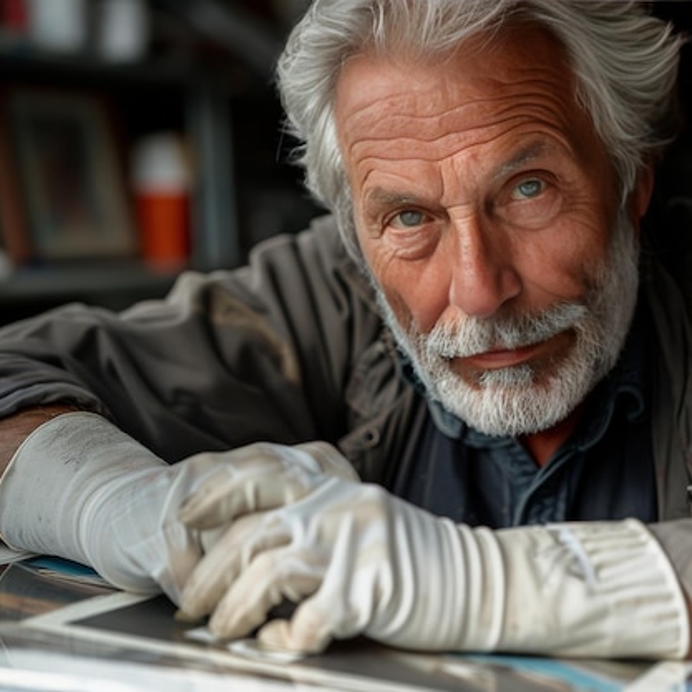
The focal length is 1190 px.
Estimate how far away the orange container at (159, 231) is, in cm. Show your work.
Endpoints: (162, 193), (162, 270)
Actual span ≈ 25.3 cm
Span in the image = 270 − 193 = 77 px
Distance = focal length × actual span ÷ span in the image = 1190 × 25.3 ÷ 77 = 391.0 cm
